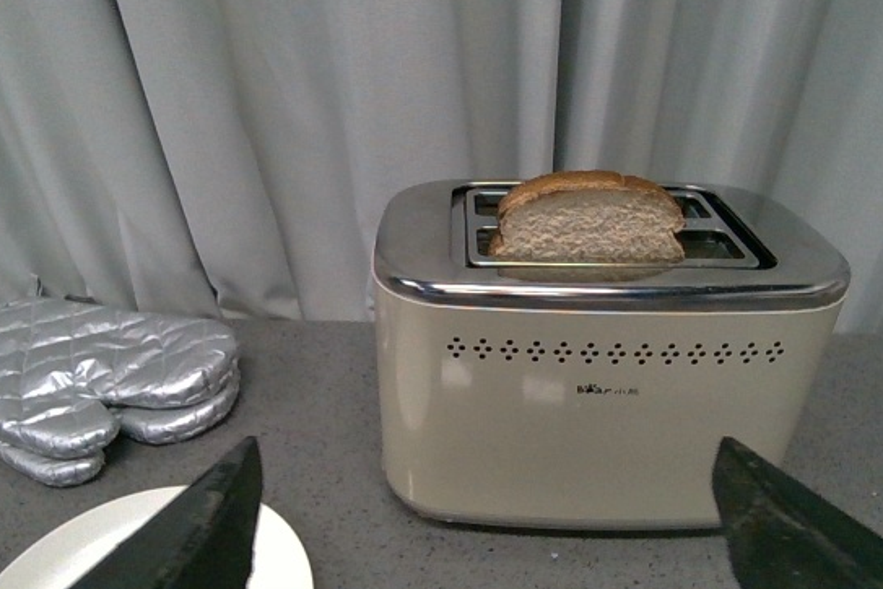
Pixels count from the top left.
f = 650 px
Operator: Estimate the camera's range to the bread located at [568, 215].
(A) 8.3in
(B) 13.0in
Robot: B
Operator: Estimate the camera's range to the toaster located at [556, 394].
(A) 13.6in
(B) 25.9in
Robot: A
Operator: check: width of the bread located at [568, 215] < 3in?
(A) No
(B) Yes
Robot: B
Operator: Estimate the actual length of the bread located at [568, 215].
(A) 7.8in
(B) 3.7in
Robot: B
